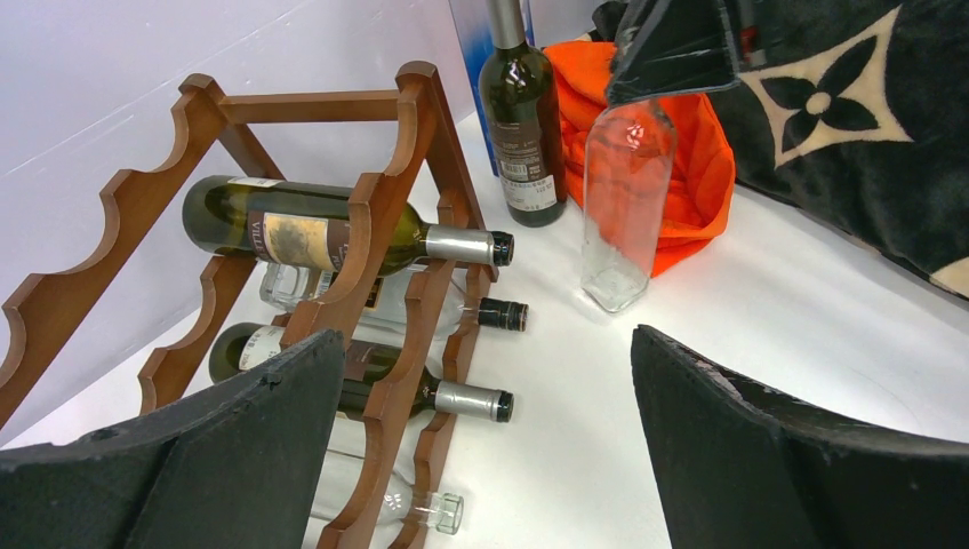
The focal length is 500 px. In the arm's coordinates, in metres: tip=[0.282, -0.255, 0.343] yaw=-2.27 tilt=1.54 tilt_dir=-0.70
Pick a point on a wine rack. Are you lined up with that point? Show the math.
Wine rack: at (48, 305)
Where the gripper would land, going straight down: (570, 535)
Error right in the image: about -0.304 m
Error up in the image: about 0.104 m
Image right, in the arm's axes = (cos(yaw), sin(yaw)) = (cos(-2.27), sin(-2.27)) = (-0.644, -0.765)
Image up, in the arm's axes = (-sin(yaw), cos(yaw)) = (0.765, -0.644)
Move = error right * image right + error up * image up = -0.304 * (-0.644, -0.765) + 0.104 * (0.765, -0.644) = (0.275, 0.166) m
Target = tip + move = (0.282, -0.255) + (0.275, 0.166) = (0.557, -0.089) m
Length of the move = sqrt(0.275^2 + 0.166^2) = 0.321 m
Lined up (within 0.02 m)? 0.321 >= 0.02, so no
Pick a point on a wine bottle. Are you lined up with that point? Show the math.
Wine bottle: at (247, 343)
Where the gripper would land, going straight down: (570, 535)
Error right in the image: about -0.278 m
Error up in the image: about 0.158 m
Image right, in the arm's axes = (cos(yaw), sin(yaw)) = (cos(-2.27), sin(-2.27)) = (-0.644, -0.765)
Image up, in the arm's axes = (-sin(yaw), cos(yaw)) = (0.765, -0.644)
Move = error right * image right + error up * image up = -0.278 * (-0.644, -0.765) + 0.158 * (0.765, -0.644) = (0.300, 0.111) m
Target = tip + move = (0.282, -0.255) + (0.300, 0.111) = (0.582, -0.144) m
Length of the move = sqrt(0.300^2 + 0.111^2) = 0.320 m
Lined up (within 0.02 m)? 0.320 >= 0.02, so no
